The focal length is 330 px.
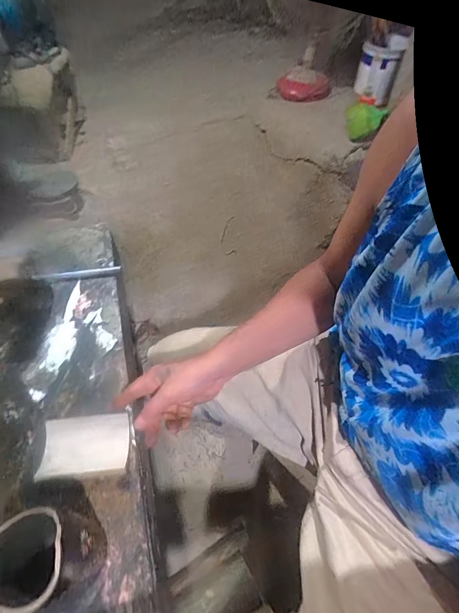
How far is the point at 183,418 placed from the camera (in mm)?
453

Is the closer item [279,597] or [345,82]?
[279,597]

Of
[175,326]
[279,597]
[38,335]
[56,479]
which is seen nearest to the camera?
[56,479]

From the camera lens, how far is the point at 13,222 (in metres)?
0.990

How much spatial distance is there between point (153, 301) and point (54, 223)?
0.376m

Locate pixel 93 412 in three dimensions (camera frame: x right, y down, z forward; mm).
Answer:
(-197, 153, 484)

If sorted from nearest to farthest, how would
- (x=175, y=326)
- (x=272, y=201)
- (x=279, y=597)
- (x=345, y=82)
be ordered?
(x=279, y=597) < (x=175, y=326) < (x=272, y=201) < (x=345, y=82)

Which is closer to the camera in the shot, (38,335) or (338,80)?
(38,335)

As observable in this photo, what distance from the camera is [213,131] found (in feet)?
4.390

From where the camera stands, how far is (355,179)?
3.841 ft

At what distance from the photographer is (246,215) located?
126.2cm

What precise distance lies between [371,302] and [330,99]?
140.7cm

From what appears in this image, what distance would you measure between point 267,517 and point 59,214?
1045 mm

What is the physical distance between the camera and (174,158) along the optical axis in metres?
1.463

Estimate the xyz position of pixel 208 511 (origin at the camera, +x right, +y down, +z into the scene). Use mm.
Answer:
(-54, 533, 871)

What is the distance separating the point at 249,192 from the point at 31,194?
72.8 centimetres

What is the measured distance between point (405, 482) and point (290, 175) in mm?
1107

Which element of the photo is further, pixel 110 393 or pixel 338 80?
pixel 338 80

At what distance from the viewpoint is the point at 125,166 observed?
4.272 ft

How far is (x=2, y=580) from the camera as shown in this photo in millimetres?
352

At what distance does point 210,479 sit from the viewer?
915mm

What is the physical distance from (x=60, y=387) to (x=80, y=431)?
90mm

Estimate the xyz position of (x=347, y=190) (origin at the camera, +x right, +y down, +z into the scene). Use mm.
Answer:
(417, -412, 1182)
